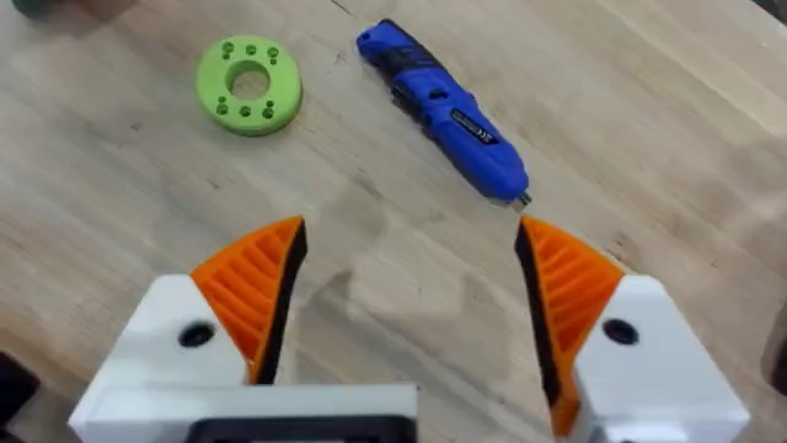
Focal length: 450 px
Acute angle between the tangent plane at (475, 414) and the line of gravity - 90 degrees
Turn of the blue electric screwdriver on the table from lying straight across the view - 51 degrees
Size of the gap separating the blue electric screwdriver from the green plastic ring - 5.7 centimetres
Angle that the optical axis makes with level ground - 79 degrees
